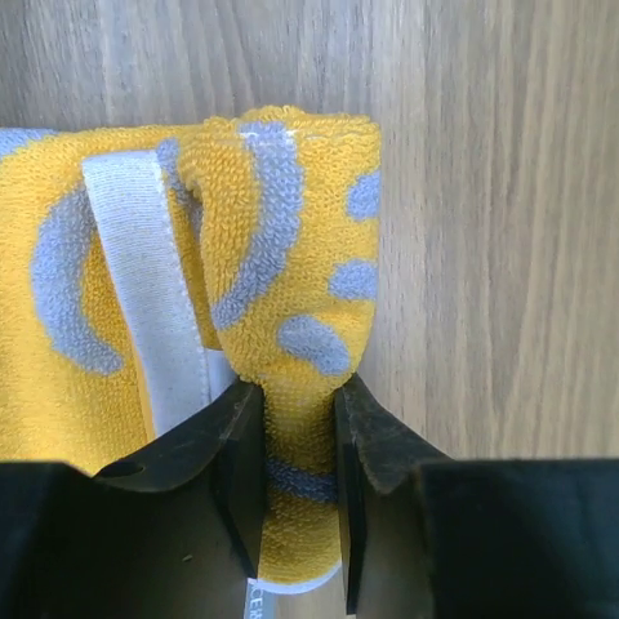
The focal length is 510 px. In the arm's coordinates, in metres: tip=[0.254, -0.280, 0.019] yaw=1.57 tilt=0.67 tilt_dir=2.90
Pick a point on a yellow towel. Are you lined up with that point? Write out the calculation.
Yellow towel: at (21, 368)
Spot straight below the gripper: (301, 371)
Gap right in the image ≈ -0.074 m
Gap up in the image ≈ 0.008 m
Image right, in the arm's axes = (cos(yaw), sin(yaw)) = (cos(1.57), sin(1.57)) = (0.001, 1.000)
Image up, in the arm's axes = (-sin(yaw), cos(yaw)) = (-1.000, 0.001)
Move = gap right · image right + gap up · image up = -0.074 · (0.001, 1.000) + 0.008 · (-1.000, 0.001) = (-0.008, -0.074) m
New position = tip + move = (0.254, -0.280) + (-0.008, -0.074) = (0.246, -0.354) m
Distance to move = √((-0.008)² + (-0.074)²) = 0.074 m
Lined up (within 0.02 m)? 0.074 ≥ 0.02, so no
